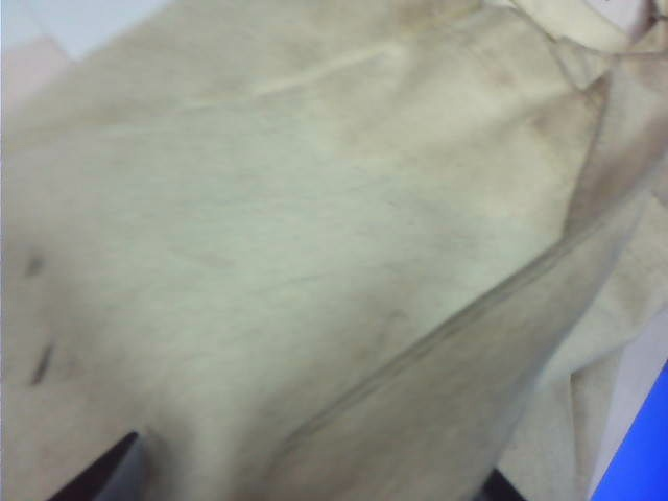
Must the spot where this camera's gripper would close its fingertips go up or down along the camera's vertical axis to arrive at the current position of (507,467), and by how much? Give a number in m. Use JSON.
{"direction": "down", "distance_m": 0.058}

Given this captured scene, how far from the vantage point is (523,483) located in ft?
0.701

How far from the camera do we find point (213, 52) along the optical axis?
0.660ft

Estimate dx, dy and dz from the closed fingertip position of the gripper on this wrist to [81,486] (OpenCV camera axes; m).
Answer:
(-0.034, 0.001, -0.017)

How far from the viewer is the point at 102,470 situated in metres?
0.082

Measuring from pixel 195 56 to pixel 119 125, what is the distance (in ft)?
0.141

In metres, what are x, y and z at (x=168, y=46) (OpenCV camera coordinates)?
(-0.072, -0.085, 0.196)

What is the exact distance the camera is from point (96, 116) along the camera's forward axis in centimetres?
18.7

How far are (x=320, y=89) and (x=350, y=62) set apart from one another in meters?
0.019

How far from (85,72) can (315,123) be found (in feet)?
0.307

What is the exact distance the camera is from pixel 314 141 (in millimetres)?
210

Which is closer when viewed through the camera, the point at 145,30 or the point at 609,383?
the point at 145,30

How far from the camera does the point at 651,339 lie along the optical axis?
0.261 meters

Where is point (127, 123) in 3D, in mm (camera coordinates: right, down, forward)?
(-86, -51, 189)

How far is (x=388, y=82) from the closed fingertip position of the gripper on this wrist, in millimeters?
176

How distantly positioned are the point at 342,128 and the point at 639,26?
18.4 cm

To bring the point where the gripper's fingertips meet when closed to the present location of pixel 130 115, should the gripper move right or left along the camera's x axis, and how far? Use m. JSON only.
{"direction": "left", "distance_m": 0.076}

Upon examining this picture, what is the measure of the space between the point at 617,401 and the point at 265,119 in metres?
0.231

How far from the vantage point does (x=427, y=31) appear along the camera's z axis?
0.749 ft

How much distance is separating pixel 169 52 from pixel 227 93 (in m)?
0.027

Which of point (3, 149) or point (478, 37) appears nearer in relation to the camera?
point (3, 149)

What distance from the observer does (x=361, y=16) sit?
220mm

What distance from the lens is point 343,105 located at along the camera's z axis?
0.217m

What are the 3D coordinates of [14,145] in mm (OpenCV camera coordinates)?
(-123, -40, 178)

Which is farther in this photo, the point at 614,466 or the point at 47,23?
the point at 614,466
